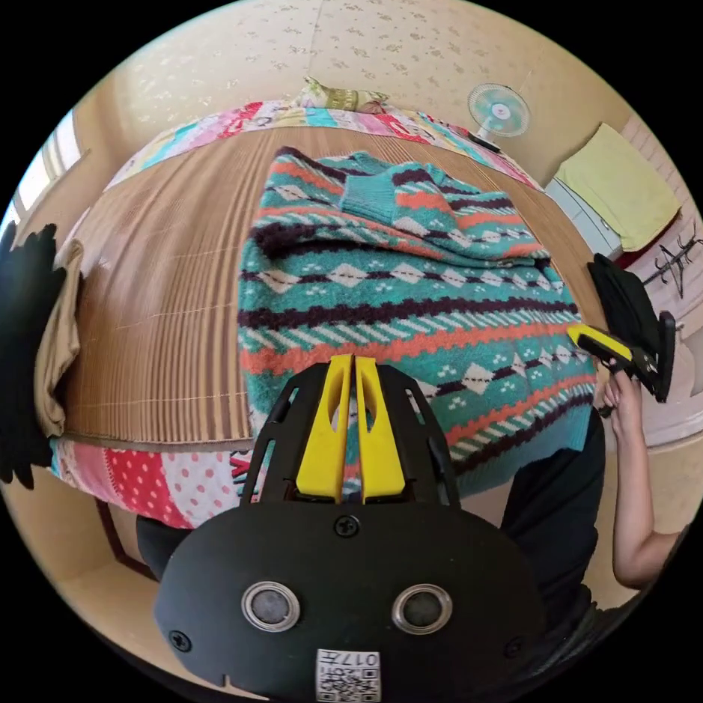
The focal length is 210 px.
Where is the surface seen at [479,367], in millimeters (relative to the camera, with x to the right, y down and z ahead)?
(168, 20, 247)

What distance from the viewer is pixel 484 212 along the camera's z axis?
0.365 meters

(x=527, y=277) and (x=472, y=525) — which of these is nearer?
(x=472, y=525)

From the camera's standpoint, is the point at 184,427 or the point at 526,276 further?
the point at 526,276

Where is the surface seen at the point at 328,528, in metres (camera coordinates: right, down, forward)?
(-0.006, 0.046, 0.043)

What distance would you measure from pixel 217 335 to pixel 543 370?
1.566 feet

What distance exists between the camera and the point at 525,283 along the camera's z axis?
31.7 centimetres

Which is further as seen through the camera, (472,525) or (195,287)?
(195,287)

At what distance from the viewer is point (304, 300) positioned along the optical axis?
0.246 meters

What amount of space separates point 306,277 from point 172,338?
198 millimetres

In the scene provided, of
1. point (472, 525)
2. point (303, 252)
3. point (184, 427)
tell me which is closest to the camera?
point (472, 525)

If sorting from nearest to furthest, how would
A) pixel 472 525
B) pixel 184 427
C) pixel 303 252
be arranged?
pixel 472 525 → pixel 184 427 → pixel 303 252

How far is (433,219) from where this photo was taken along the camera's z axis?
28.1cm

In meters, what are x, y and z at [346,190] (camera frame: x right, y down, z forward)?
(-0.010, -0.262, 0.288)

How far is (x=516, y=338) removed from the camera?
0.271m

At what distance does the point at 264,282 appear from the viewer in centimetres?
23.2

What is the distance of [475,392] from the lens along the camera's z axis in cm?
23.6

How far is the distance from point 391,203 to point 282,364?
0.289 meters

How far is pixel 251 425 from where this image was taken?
0.206 m

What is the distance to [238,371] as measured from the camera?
0.738 feet

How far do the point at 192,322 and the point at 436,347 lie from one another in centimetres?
32.0

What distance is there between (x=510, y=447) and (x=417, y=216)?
0.356 m

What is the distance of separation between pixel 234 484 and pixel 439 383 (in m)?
0.265
